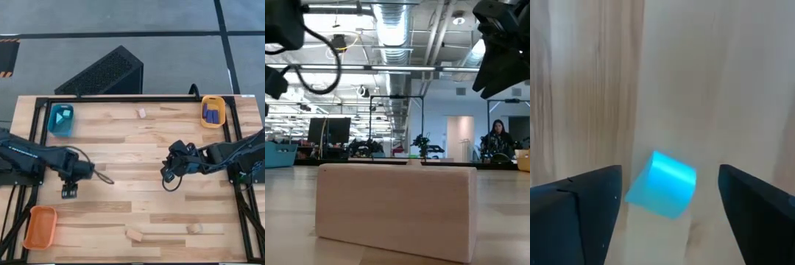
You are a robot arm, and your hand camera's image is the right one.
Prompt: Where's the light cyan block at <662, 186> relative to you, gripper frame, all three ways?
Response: Left: 0.3 cm, down: 1.5 cm, forward: 1.6 cm.

